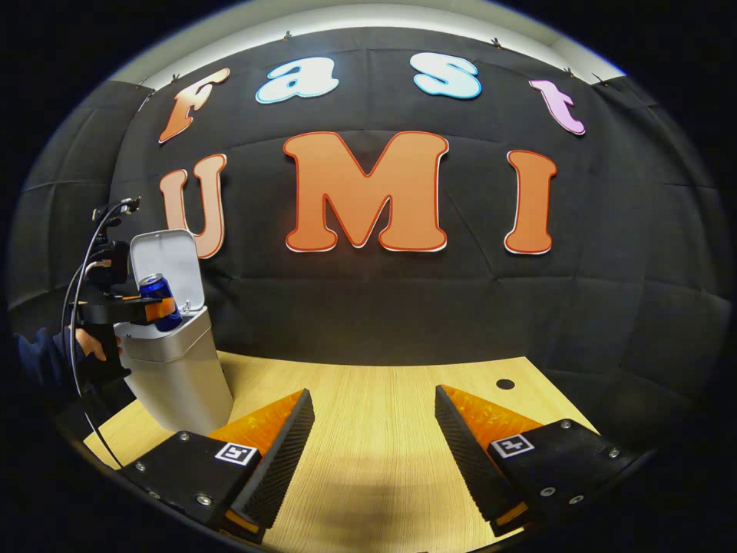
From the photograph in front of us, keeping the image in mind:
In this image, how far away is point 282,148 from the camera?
469 mm

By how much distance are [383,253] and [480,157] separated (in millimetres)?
339

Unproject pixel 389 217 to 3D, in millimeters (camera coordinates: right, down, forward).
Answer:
(45, -140, 504)

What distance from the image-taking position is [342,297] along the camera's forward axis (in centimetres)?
58.8

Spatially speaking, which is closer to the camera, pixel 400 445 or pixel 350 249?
pixel 400 445

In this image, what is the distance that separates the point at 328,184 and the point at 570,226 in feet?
2.051

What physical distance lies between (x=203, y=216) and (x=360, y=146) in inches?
17.75

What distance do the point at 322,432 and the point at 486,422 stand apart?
0.459 m

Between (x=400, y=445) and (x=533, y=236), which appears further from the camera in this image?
(x=533, y=236)

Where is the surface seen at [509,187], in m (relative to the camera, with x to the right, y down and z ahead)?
(0.323, -0.233, 0.463)

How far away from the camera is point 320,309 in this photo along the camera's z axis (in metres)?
0.606

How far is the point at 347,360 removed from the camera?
2.188 ft

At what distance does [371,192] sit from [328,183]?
9.4 cm

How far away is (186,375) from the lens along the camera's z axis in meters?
0.300

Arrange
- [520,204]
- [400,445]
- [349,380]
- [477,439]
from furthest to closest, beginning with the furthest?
[349,380] → [520,204] → [400,445] → [477,439]

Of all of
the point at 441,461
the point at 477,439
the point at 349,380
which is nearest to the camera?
the point at 477,439

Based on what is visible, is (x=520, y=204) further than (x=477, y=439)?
Yes

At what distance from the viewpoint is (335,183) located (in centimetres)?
48.3

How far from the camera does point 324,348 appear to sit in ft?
2.150

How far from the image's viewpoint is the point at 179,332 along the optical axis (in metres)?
0.300

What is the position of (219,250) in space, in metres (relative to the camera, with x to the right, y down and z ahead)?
(-0.392, -0.080, 0.558)

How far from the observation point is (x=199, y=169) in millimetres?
483

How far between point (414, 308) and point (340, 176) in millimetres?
386
